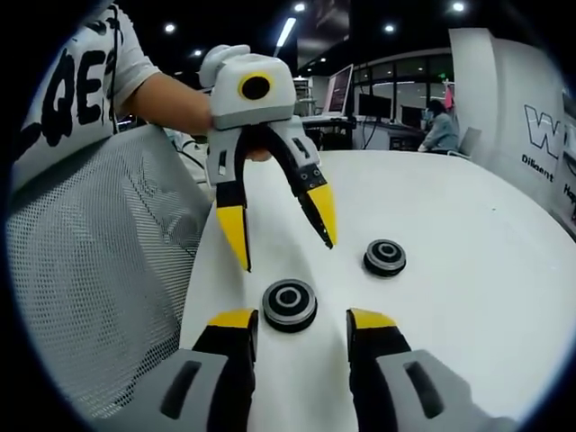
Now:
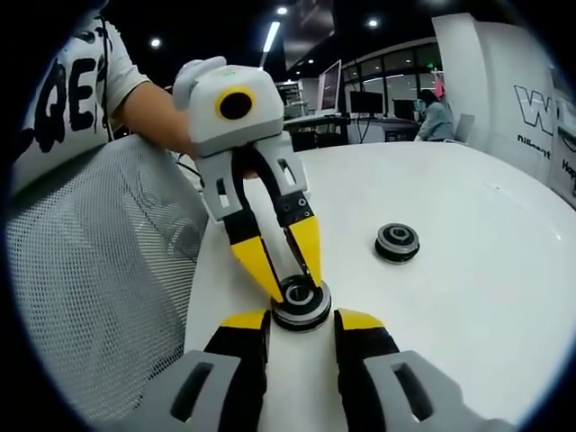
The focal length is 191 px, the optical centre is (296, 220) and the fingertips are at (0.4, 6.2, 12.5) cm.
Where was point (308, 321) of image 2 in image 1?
[295, 321]
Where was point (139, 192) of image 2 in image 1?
[141, 181]
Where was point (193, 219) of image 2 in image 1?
[192, 210]
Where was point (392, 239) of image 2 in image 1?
[380, 256]
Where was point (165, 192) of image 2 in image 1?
[165, 181]
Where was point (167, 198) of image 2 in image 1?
[168, 187]
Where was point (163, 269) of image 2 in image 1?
[159, 259]
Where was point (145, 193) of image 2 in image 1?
[146, 182]
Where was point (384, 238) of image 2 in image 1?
[372, 253]
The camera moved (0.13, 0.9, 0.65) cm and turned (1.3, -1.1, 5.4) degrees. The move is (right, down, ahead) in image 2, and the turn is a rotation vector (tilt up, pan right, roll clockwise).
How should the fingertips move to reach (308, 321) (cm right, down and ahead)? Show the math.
In image 1: (295, 321)
Lens distortion: small
Corrected for the turn = (295, 321) rotated by (-1.3, 1.1, -5.4) degrees = (309, 326)
Shift in y = 326 - 321 = 5 px, too small to triangulate
Estimated depth ≈ 11.1 cm
Right of the camera ≈ 0.7 cm
Down from the camera ≈ 6.5 cm
From the fingertips = (right, down, depth) - fingertips = (0.7, 6.5, 11.1) - (0.4, 6.2, 12.5) = (0.3, 0.3, -1.4) cm
Between the fingers? yes
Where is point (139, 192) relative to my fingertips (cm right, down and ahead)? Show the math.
In image 1: (141, 181)
Lens distortion: too large to triangulate
Estimated depth ≈ 17.6 cm
Right of the camera ≈ -19.6 cm
Down from the camera ≈ -3.6 cm
From the fingertips = (right, down, depth) - fingertips = (-19.6, -3.6, 17.6) - (0.4, 6.2, 12.5) = (-20.0, -9.8, 5.1) cm
Between the fingers? no
